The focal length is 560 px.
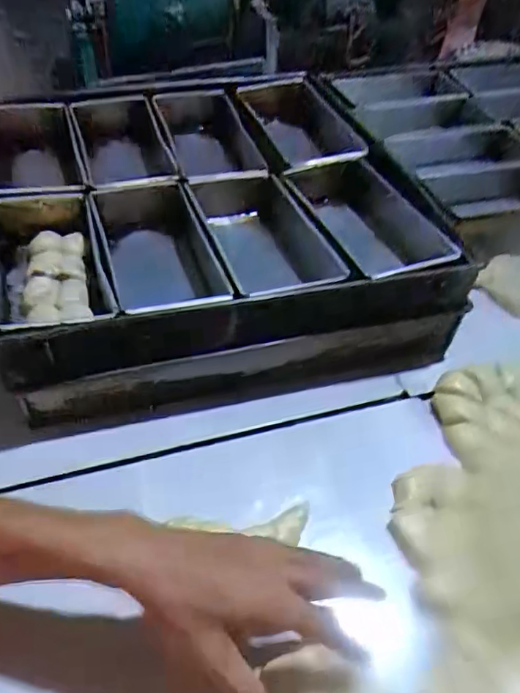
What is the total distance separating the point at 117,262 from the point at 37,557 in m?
0.405

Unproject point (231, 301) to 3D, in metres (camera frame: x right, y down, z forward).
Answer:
(-0.026, -0.037, 0.485)

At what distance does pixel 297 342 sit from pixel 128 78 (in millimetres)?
439

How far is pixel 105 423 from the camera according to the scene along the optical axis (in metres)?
0.510

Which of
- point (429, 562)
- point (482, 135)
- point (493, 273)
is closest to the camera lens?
point (429, 562)

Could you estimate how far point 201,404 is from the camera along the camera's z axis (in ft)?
1.768

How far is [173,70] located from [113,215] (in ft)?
0.737

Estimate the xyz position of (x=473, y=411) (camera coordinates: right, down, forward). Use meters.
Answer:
(0.200, 0.064, 0.551)

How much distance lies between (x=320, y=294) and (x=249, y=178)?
8.36 inches

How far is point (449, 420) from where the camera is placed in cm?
54.9

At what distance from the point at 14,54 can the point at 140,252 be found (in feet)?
1.051

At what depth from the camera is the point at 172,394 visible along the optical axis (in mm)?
518

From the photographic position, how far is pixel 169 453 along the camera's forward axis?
0.498m

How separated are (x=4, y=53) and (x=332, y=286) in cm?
54.7

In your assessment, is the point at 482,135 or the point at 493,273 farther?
the point at 482,135

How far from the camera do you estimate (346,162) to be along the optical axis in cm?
68.7

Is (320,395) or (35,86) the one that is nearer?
(320,395)

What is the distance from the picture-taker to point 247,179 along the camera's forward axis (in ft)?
2.131

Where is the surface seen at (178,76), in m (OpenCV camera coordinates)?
(-0.108, -0.340, 0.743)

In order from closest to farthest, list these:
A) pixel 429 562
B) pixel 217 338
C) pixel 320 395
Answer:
pixel 429 562, pixel 217 338, pixel 320 395

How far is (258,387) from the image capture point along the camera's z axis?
1.796 feet

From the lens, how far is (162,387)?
0.509 m

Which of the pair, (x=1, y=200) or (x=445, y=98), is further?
(x=445, y=98)
